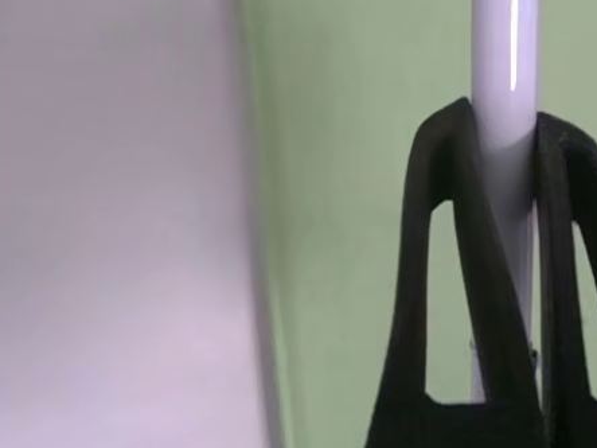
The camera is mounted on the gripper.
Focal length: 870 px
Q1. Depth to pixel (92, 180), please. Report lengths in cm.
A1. about 26.1 cm

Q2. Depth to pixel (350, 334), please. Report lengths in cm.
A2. about 25.5 cm

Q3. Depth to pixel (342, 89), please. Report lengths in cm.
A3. about 25.1 cm

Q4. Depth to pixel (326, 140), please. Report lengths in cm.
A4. about 25.2 cm

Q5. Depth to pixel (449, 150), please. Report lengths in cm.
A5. about 9.8 cm

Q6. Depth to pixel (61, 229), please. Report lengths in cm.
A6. about 26.3 cm

